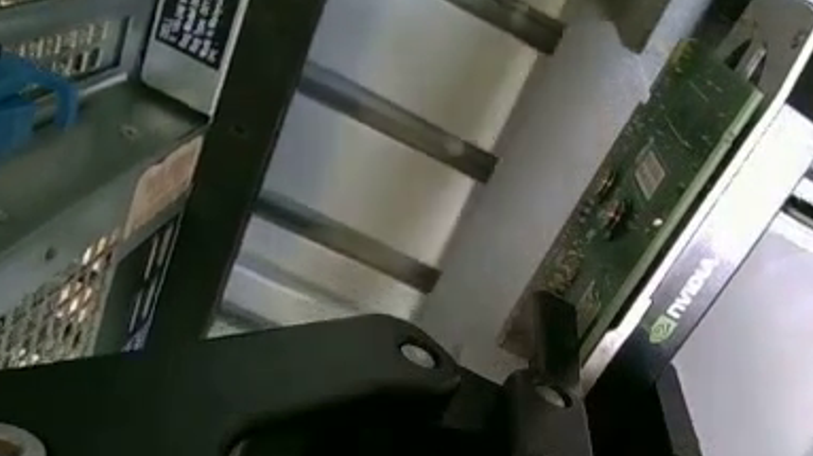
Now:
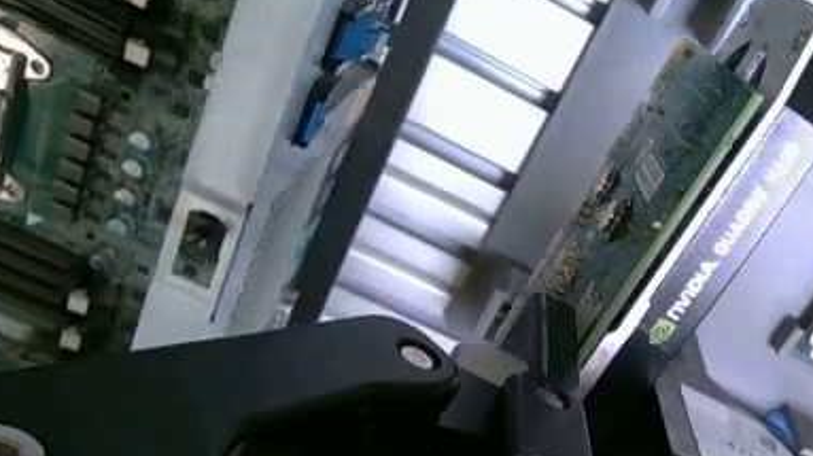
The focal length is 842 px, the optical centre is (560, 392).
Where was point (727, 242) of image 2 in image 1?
moved
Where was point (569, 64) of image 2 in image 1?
[508, 110]
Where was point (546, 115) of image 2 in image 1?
[476, 183]
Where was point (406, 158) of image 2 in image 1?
[274, 243]
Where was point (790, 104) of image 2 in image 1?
moved
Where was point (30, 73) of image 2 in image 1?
out of view
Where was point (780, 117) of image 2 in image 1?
moved
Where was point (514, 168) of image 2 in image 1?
[433, 258]
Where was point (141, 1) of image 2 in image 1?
out of view
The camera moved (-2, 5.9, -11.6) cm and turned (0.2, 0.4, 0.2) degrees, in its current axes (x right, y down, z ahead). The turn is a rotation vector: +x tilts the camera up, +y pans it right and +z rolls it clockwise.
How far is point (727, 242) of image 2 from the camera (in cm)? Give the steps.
In image 1: it moved, so can't triangulate
Depth ≈ 12.8 cm
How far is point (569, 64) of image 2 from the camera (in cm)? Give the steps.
In image 1: (508, 110)
Lens distortion: small
Without the rotation = (508, 110) rotated by (-0.2, -0.4, -0.2) degrees = (501, 113)
Disparity in x = 501 − 569 = -68 px
Pixels from centre = 501 − 560 = -59 px
Depth = (focal length × move right − pixels from centre × move ahead) ÷ disparity = (842 × (-2) − (-59) × (-11.6)) ÷ (-68) = (-1684 − 684.4) ÷ (-68) = -2368.4 ÷ (-68) = 34.8 cm
